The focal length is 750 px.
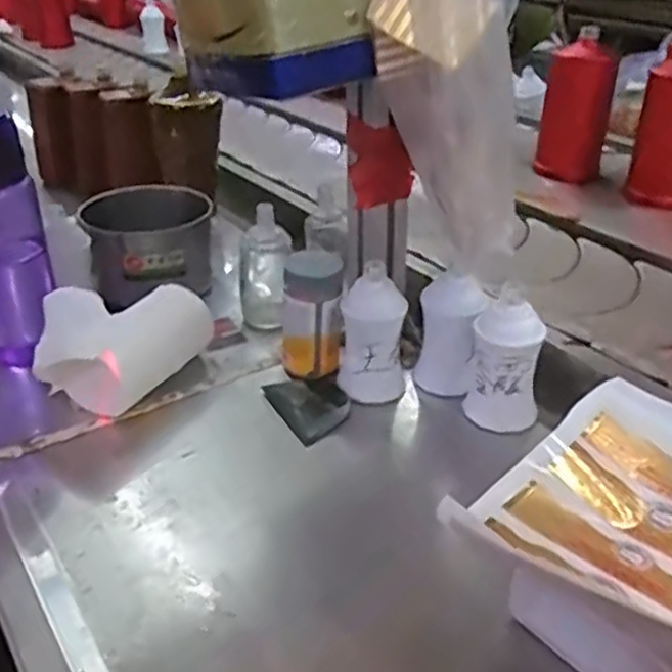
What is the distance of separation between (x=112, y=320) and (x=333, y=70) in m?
0.299

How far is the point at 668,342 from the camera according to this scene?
67.5cm

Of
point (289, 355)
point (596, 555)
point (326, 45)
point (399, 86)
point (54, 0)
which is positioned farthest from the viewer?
point (54, 0)

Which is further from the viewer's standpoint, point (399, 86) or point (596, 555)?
point (399, 86)

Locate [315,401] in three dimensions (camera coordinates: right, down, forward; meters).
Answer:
(-0.018, 0.056, 0.640)

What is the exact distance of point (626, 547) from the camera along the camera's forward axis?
43.2 cm

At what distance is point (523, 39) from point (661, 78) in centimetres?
120.3

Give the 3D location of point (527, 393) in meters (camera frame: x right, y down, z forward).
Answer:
(0.157, 0.047, 0.618)

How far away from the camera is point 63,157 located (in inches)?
43.70

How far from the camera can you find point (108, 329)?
64.5 cm

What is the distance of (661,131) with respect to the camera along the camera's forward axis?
0.910m

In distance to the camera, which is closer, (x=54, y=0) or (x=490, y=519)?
(x=490, y=519)

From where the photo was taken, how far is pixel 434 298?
63.0cm

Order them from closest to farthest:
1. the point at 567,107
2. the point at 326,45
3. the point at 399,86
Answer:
the point at 326,45 < the point at 399,86 < the point at 567,107

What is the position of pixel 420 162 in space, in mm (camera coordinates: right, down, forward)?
(66, -136, 581)

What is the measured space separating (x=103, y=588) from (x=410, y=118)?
1.298 ft

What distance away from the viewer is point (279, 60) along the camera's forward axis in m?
0.482

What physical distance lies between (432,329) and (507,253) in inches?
4.95

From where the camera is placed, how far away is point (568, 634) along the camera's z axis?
1.429ft

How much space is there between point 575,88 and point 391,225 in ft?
1.415

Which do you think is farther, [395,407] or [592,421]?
[395,407]

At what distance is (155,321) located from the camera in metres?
0.661

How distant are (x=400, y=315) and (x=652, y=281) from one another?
0.311 m
